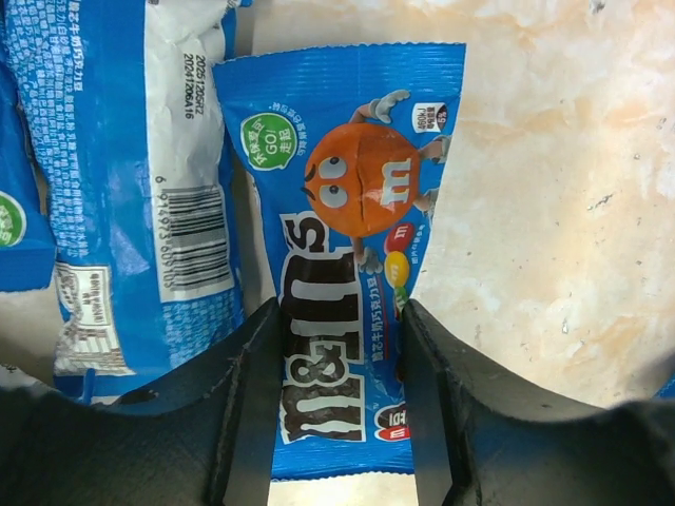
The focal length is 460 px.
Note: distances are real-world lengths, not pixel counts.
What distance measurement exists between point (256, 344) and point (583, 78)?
14.5 centimetres

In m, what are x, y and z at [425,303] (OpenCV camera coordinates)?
(0.032, 0.018, 0.168)

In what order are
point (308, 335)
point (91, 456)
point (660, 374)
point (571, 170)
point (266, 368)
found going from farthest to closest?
point (660, 374)
point (571, 170)
point (308, 335)
point (266, 368)
point (91, 456)

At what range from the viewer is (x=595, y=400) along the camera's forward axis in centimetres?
19.7

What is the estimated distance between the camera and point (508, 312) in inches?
6.94

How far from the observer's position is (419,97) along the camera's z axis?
0.385 feet

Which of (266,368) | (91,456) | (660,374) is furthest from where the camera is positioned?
(660,374)

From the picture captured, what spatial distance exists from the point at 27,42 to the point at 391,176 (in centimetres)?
9.3

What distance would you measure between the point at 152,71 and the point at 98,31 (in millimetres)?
14

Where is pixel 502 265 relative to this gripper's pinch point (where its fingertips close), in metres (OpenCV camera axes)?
(0.060, -0.015, 0.021)

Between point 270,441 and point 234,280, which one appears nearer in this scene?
point 270,441

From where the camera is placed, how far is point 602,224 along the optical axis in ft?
0.574

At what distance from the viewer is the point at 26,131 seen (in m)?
0.115

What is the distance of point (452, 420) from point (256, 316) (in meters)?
0.067

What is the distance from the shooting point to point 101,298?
0.395 feet

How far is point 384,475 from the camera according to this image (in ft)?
0.599

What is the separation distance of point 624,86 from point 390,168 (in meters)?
0.108

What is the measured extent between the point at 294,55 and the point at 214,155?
1.31 inches

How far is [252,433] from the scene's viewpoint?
8.8cm

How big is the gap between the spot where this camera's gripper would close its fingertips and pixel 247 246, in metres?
0.038

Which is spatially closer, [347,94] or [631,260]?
[347,94]

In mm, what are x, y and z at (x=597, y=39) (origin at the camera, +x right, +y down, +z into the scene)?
(91, -75, 156)

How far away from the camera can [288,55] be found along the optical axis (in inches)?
4.48

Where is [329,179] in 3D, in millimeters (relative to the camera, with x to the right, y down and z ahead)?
(-2, -19, 118)

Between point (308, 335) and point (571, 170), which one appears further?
point (571, 170)

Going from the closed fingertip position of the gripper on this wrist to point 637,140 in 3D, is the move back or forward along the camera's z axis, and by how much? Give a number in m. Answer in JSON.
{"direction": "forward", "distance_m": 0.020}

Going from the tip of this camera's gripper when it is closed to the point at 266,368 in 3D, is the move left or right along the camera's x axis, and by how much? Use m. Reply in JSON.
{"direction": "left", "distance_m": 0.018}
